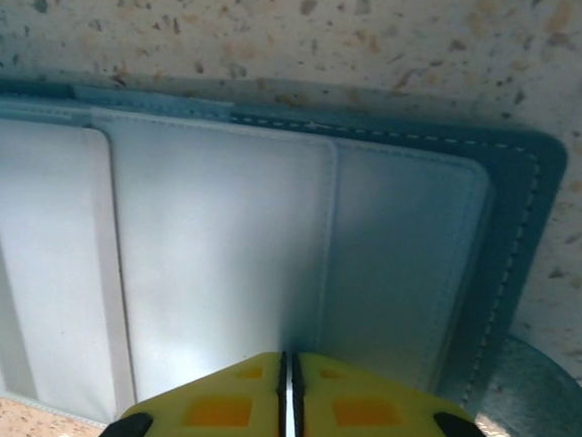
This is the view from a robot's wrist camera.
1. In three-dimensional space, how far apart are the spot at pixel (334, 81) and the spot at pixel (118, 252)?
6.4 centimetres
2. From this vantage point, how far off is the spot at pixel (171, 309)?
9.7 centimetres
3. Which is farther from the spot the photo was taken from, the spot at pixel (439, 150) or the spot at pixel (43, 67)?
The spot at pixel (43, 67)
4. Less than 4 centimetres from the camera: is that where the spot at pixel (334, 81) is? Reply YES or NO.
NO
